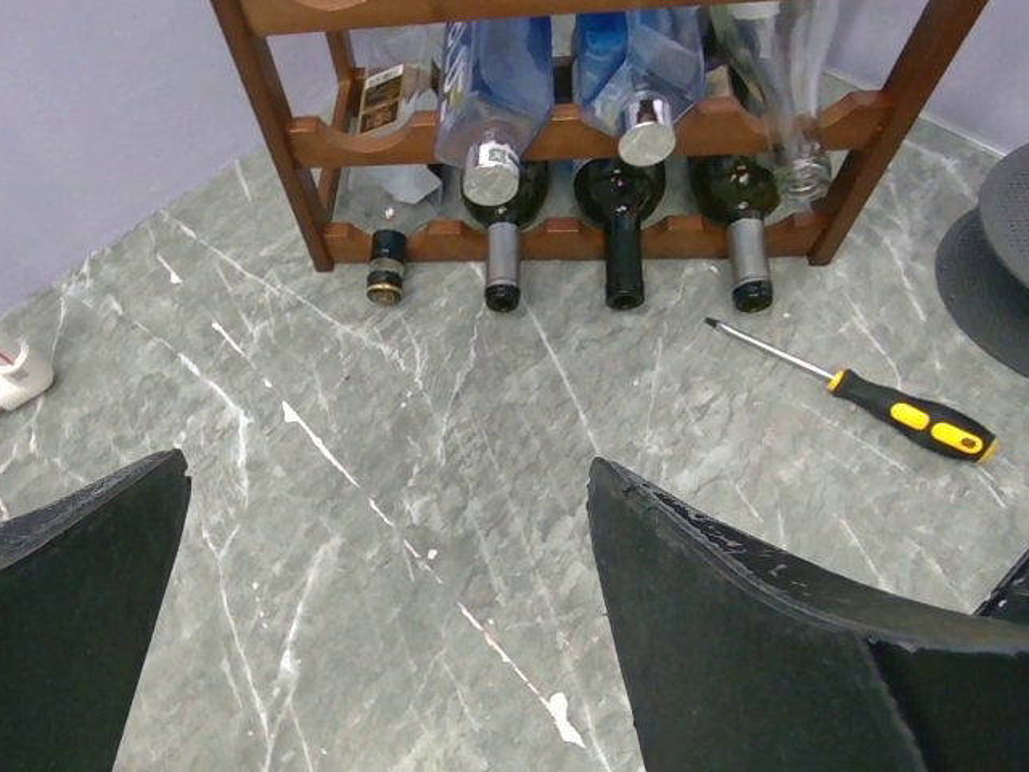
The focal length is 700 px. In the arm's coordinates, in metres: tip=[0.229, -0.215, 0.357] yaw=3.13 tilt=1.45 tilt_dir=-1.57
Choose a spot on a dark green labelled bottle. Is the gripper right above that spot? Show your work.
Dark green labelled bottle: at (504, 245)
Going straight down, the gripper lands at: (467, 703)
Offset right in the image ≈ 0.042 m
Offset up in the image ≈ 0.333 m
Image right, in the arm's axes = (cos(yaw), sin(yaw)) = (cos(3.13), sin(3.13)) = (-1.000, 0.012)
Image up, in the arm's axes = (-sin(yaw), cos(yaw)) = (-0.012, -1.000)
Move = offset right × image right + offset up × image up = 0.042 × (-1.000, 0.012) + 0.333 × (-0.012, -1.000) = (-0.046, -0.332) m
Target = tip + move = (0.229, -0.215) + (-0.046, -0.332) = (0.183, -0.547) m
Distance to move = √((-0.046)² + (-0.332)²) = 0.335 m
Lined up (within 0.02 m)? 0.335 ≥ 0.02, so no
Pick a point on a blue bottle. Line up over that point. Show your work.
Blue bottle: at (499, 52)
Going straight down, the gripper lands at: (467, 703)
Offset right in the image ≈ 0.042 m
Offset up in the image ≈ 0.348 m
Image right, in the arm's axes = (cos(yaw), sin(yaw)) = (cos(3.13), sin(3.13)) = (-1.000, 0.012)
Image up, in the arm's axes = (-sin(yaw), cos(yaw)) = (-0.012, -1.000)
Move = offset right × image right + offset up × image up = 0.042 × (-1.000, 0.012) + 0.348 × (-0.012, -1.000) = (-0.046, -0.347) m
Target = tip + move = (0.229, -0.215) + (-0.046, -0.347) = (0.183, -0.562) m
Distance to move = √((-0.046)² + (-0.347)²) = 0.350 m
Lined up before the move (within 0.02 m)? 0.350 ≥ 0.02, so no
